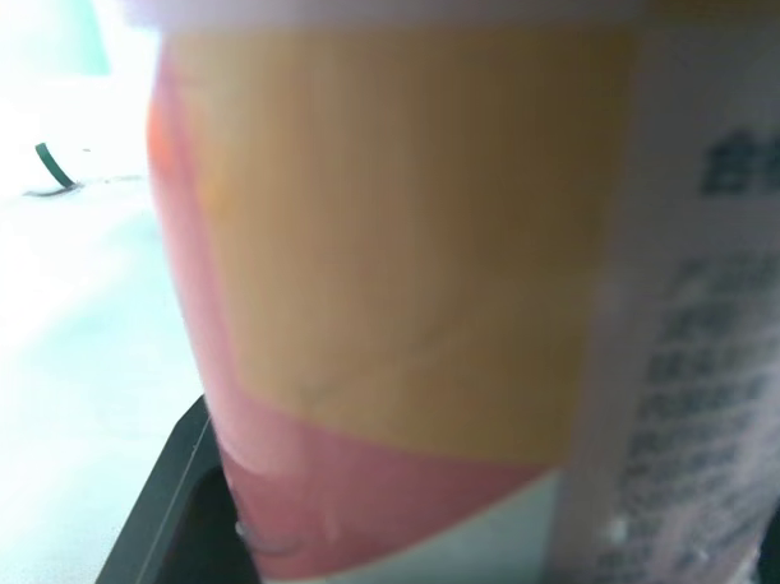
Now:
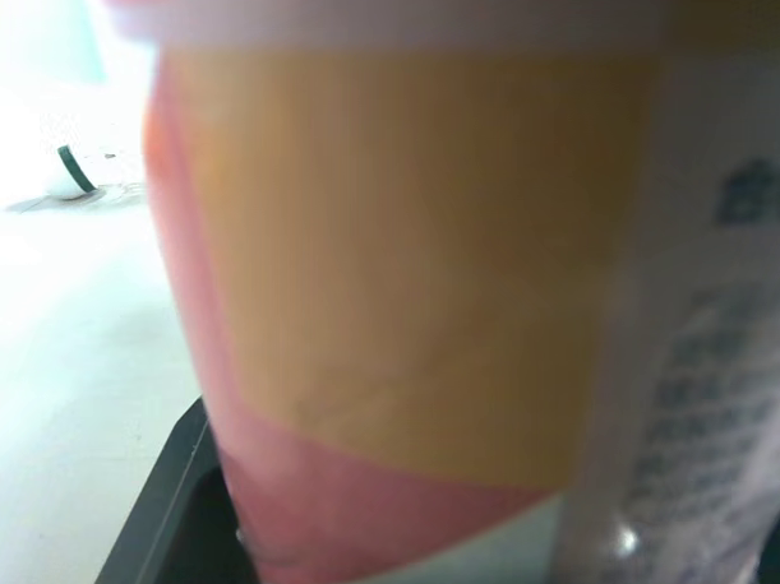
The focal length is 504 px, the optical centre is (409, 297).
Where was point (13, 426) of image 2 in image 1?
out of view
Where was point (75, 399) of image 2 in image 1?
[27, 396]
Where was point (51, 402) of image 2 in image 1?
[4, 399]
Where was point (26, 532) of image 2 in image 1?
out of view
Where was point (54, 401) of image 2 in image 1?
[6, 397]
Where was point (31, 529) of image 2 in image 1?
out of view
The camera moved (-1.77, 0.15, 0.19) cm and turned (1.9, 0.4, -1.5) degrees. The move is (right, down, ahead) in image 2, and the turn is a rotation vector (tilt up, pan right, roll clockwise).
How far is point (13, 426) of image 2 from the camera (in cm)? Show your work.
Match in image 1: out of view, so can't triangulate
Estimated depth ≈ 12.6 cm
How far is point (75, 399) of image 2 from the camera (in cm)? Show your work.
Match in image 1: (27, 396)
Lens distortion: small
Corrected for the turn = (27, 396) rotated by (-1.9, -0.4, 1.5) degrees = (16, 404)
Shift in x = 16 - 75 = -59 px
Pixels from centre = 16 - 409 = -393 px
Depth = (focal length * move right - pixels from centre * move ahead) / shift = (504 * (-1.77) - (-393) * 0.19) / (-59) = (-892.08 - (-74.67)) / (-59) = -817.41 / (-59) = 13.9 cm
